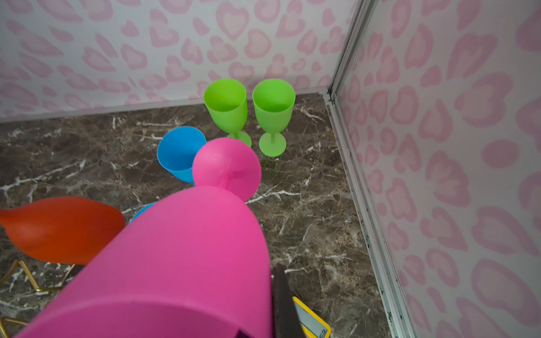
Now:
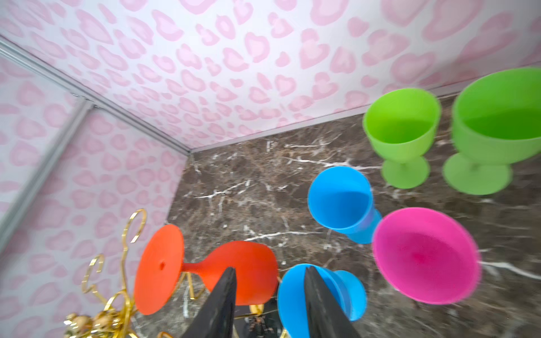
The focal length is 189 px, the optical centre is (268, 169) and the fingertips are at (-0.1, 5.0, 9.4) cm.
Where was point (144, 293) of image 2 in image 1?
out of view
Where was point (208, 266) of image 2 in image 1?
[20, 215]
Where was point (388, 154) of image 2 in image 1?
[220, 122]
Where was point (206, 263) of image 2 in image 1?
[17, 212]
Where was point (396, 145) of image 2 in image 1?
[222, 112]
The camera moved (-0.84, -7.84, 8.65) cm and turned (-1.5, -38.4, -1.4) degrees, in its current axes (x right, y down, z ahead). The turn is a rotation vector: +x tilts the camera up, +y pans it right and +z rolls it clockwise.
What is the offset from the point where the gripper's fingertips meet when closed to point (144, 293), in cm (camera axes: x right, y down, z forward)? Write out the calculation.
Match in image 1: out of view, so can't triangulate
Depth by eye ≈ 18.4 cm
Right of the camera ≈ -12.2 cm
Down from the camera ≈ 11.2 cm
From the fingertips = (right, down, depth) - fingertips = (-12.2, 11.2, 18.4) - (-0.1, 5.0, 9.4) = (-12.1, 6.2, 9.0) cm
Between the fingers? no
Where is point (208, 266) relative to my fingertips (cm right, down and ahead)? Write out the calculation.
Match in image 1: (20, 215)
Lens distortion: small
Corrected for the turn = (20, 215) rotated by (1.5, 38.4, 1.4) degrees = (220, 191)
Parallax in y = 191 - 266 = -75 px
Pixels from centre = 191 - 169 = 22 px
Depth = (focal length × move down - pixels from centre × move ahead) / parallax = (189 × (-7.84) - 22 × 8.65) / (-75) = (-1481.76 - 190.3) / (-75) = -1672.06 / (-75) = 22.3 cm
Right of the camera ≈ -7.1 cm
Down from the camera ≈ 10.7 cm
From the fingertips = (right, down, depth) - fingertips = (-7.1, 10.7, 22.3) - (-0.1, 5.0, 9.4) = (-7.0, 5.7, 12.9) cm
Between the fingers? no
